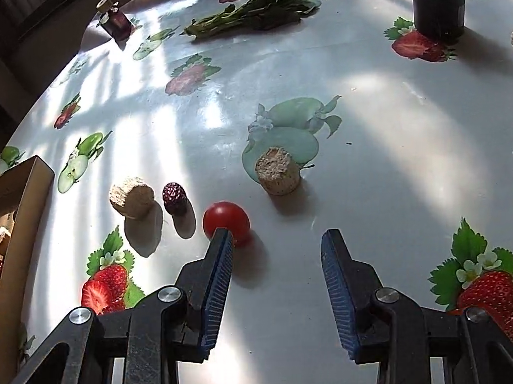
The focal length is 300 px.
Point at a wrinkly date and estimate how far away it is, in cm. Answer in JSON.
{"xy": [174, 196], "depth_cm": 21.6}
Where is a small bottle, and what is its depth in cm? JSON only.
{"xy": [115, 20], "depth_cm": 55.2}
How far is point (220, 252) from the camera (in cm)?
10.0
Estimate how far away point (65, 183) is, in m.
0.307
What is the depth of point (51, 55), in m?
1.427
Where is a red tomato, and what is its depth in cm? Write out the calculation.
Location: (226, 217)
Opposite edges: (203, 215), (250, 229)
Apparent size = sqrt((250 - 203)^2 + (229 - 215)^2) = 49 px
True size ≈ 3.1 cm
Depth = focal length * true size / apparent size = 300 * 3.1 / 49 = 19.0 cm
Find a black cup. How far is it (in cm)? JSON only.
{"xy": [438, 2], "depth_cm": 23.3}
